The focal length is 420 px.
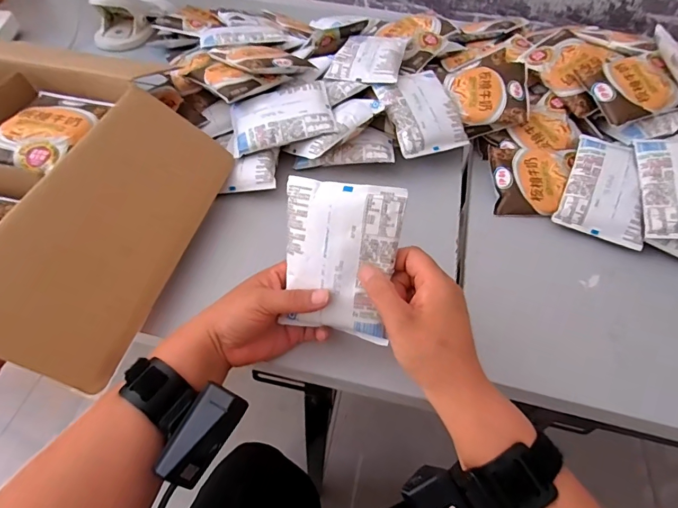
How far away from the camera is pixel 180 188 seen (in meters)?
0.454

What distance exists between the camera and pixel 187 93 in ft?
1.987

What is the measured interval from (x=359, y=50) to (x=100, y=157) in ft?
1.208

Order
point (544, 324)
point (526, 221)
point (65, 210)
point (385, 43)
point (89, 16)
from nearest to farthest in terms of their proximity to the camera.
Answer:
point (65, 210)
point (544, 324)
point (526, 221)
point (385, 43)
point (89, 16)

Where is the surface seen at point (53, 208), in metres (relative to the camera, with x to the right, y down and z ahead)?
(-0.238, -0.038, 0.355)

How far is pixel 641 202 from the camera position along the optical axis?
1.612 feet

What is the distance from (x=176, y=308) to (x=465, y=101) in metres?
0.444

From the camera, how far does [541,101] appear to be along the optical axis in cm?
58.3

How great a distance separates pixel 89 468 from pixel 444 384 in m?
0.243

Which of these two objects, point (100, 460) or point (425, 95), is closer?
point (100, 460)

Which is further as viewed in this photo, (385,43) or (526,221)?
(385,43)

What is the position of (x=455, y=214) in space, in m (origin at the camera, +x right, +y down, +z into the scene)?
(0.142, -0.048, 0.517)

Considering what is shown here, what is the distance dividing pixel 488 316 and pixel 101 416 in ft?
1.208

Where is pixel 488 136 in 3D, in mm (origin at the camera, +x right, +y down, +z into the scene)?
(205, -161, 581)

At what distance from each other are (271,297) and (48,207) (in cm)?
20.0

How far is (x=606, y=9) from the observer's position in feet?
3.260

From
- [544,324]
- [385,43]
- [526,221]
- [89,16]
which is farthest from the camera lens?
[89,16]

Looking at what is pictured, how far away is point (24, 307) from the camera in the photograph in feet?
1.085

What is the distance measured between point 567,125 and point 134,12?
718mm

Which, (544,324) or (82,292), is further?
(544,324)

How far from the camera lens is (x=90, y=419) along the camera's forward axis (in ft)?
0.989

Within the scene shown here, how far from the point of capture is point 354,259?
1.119 ft

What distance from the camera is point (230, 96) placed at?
53.4 centimetres
